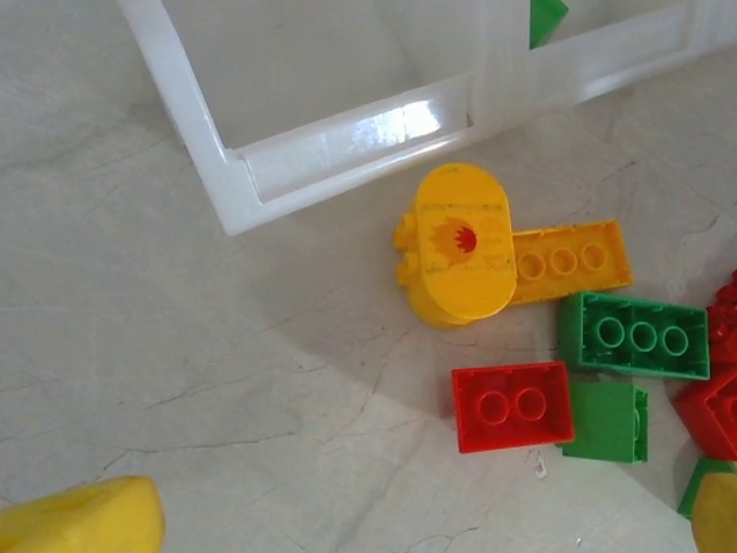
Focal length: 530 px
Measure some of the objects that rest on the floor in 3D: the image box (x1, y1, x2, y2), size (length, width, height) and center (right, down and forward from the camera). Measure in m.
- yellow rounded toy block: [394, 164, 517, 327]; [0.063, 0.043, 0.032]; [0.033, -0.010, 0.220] m

